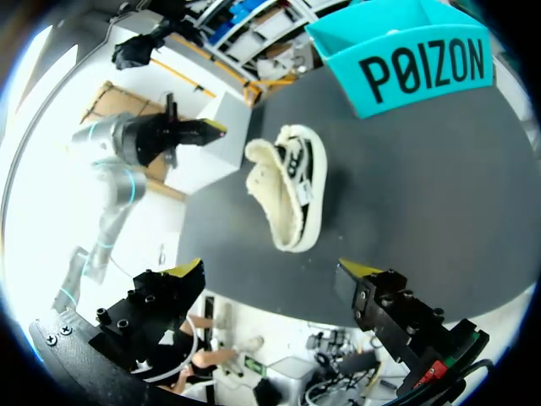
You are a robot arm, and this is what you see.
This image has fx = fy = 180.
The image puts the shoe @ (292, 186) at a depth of 26 cm.
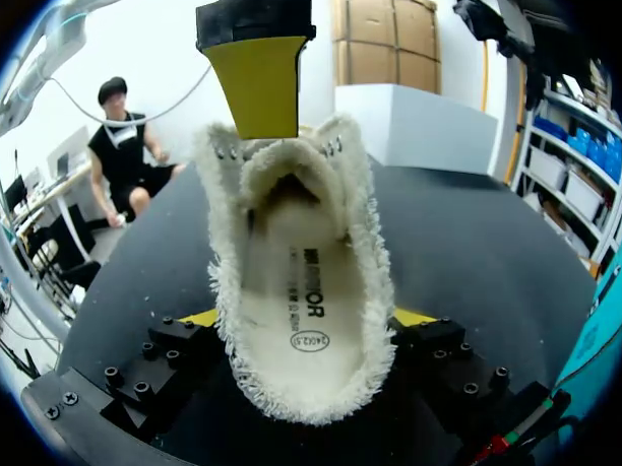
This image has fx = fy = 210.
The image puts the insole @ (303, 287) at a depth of 11 cm.
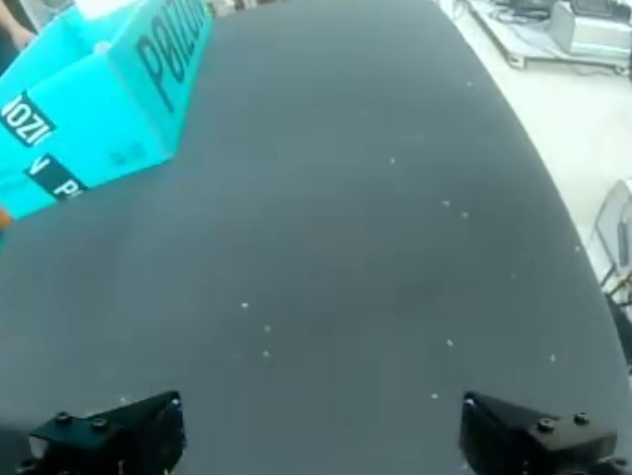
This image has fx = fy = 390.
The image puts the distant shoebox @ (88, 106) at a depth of 32 cm.
